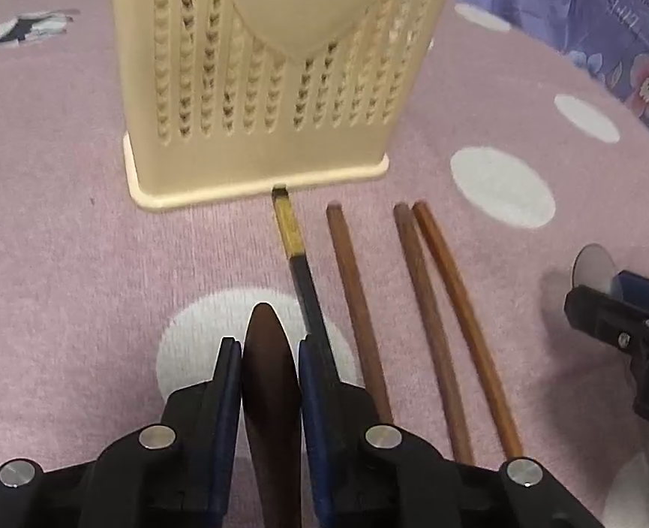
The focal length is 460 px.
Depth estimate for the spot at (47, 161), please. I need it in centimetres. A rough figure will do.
20 centimetres
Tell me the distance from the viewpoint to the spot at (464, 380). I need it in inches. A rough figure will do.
7 inches
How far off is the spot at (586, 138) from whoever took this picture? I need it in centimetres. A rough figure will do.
33 centimetres
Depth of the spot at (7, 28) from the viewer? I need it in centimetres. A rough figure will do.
29 centimetres
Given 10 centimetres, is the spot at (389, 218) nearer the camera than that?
No
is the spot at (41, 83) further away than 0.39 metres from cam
No
